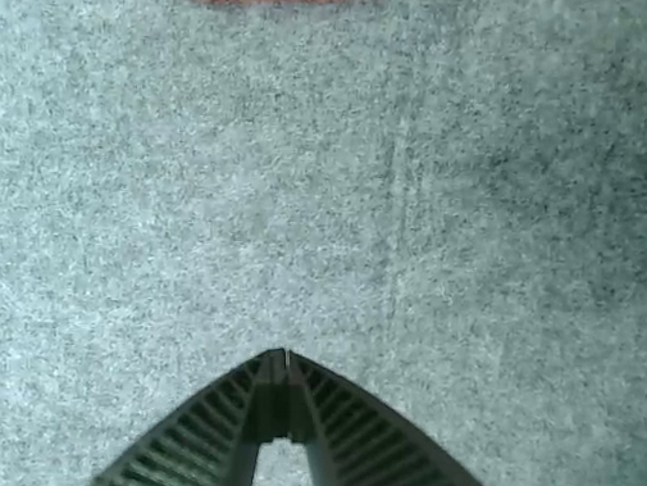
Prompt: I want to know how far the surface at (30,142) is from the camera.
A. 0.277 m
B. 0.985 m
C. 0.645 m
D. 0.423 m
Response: A. 0.277 m

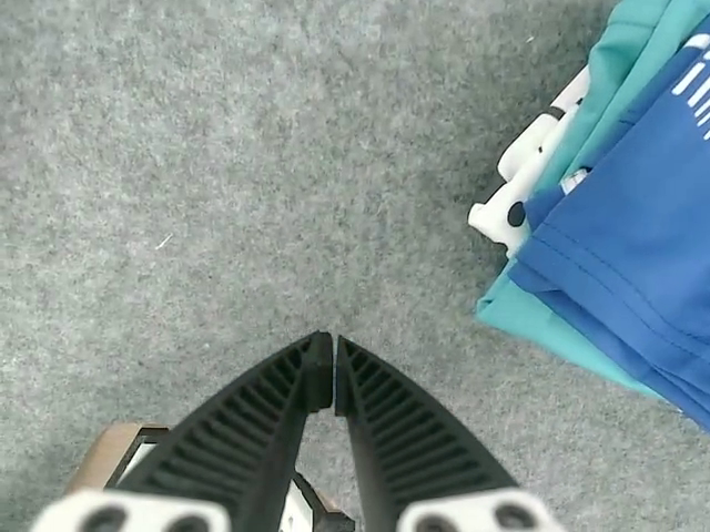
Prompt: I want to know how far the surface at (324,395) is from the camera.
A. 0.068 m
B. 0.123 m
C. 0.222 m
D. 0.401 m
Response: B. 0.123 m

